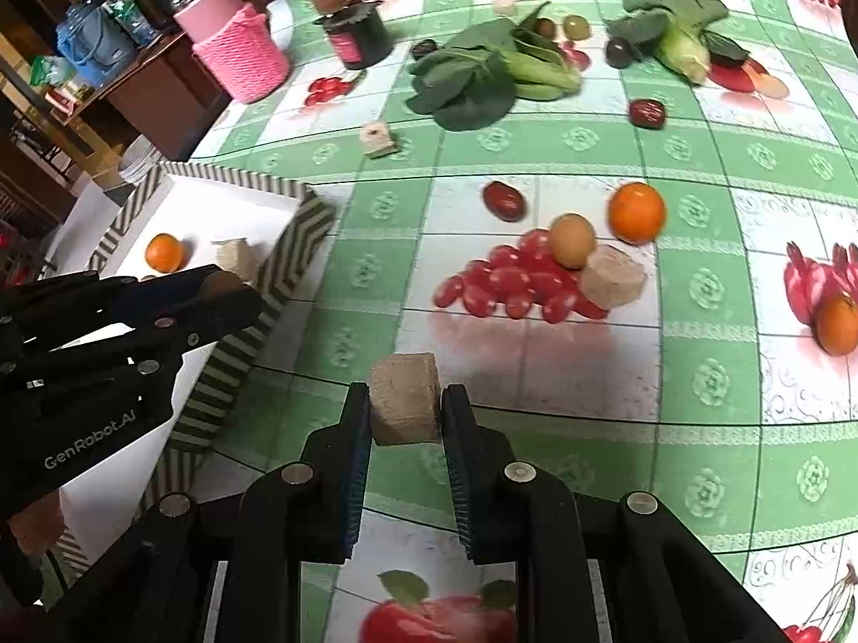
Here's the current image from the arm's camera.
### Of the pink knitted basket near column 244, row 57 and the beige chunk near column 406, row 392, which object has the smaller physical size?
The beige chunk.

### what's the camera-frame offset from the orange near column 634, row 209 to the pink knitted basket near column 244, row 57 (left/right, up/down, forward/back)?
28.3 cm left, 20.9 cm up, 18.4 cm forward.

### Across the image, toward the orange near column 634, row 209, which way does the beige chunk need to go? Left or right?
Right.

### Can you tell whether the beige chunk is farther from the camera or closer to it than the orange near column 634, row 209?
Closer.

